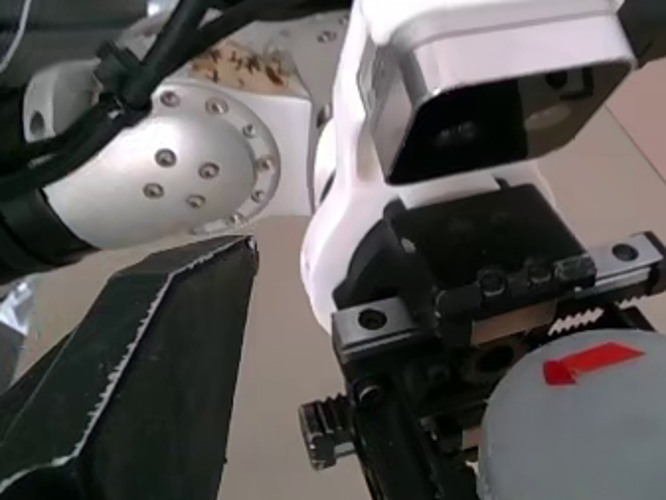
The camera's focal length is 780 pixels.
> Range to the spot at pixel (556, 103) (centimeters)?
About 13.2 cm.
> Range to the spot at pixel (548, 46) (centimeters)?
About 12.1 cm.
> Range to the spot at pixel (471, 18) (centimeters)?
About 12.0 cm.
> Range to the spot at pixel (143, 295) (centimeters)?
About 7.8 cm.
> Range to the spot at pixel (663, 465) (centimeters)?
About 10.2 cm.
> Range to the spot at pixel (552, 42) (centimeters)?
About 12.1 cm.
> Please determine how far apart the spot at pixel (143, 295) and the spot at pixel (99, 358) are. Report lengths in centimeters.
About 0.9 cm.
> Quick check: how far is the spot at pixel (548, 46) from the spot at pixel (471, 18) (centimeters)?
About 1.3 cm.
